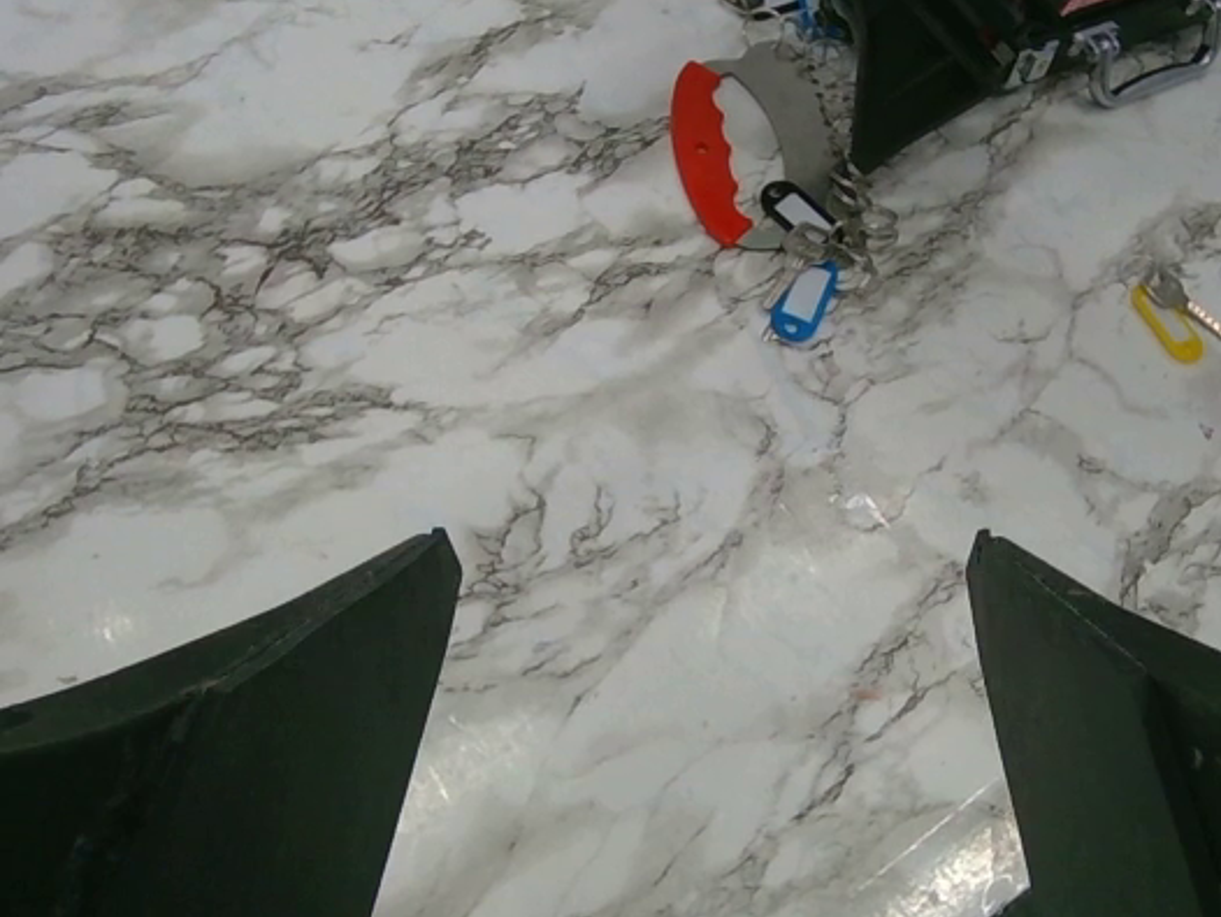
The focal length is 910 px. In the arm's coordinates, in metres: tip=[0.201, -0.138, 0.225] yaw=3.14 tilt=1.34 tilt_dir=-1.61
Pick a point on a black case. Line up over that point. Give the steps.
Black case: at (945, 40)
Going straight down, the gripper lands at: (645, 750)
Gap right in the picture ≈ 0.108 m
Gap up in the picture ≈ 0.271 m
Picture right, in the arm's axes = (cos(yaw), sin(yaw)) = (cos(3.14), sin(3.14)) = (-1.000, 0.002)
Picture up, in the arm's axes = (-sin(yaw), cos(yaw)) = (-0.002, -1.000)
Move = gap right × picture right + gap up × picture up = 0.108 × (-1.000, 0.002) + 0.271 × (-0.002, -1.000) = (-0.109, -0.271) m
Goal = tip + move = (0.201, -0.138) + (-0.109, -0.271) = (0.092, -0.409) m
Distance to move = √((-0.109)² + (-0.271)²) = 0.292 m
Lined up to begin with (within 0.02 m)? 0.292 ≥ 0.02, so no
